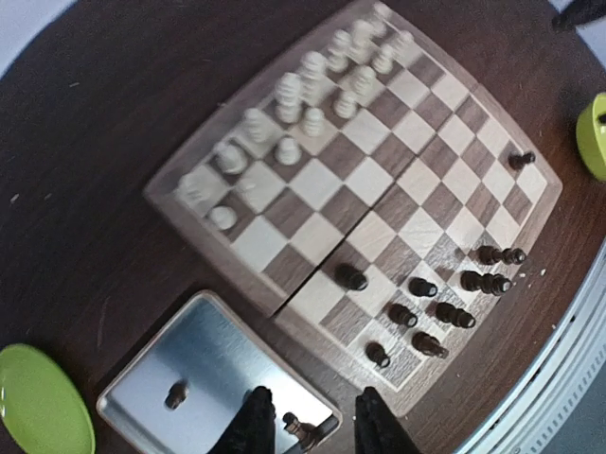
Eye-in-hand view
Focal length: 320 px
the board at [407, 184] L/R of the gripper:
right
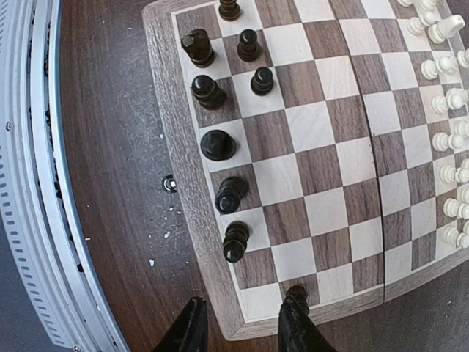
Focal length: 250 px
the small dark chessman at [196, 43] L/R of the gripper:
left
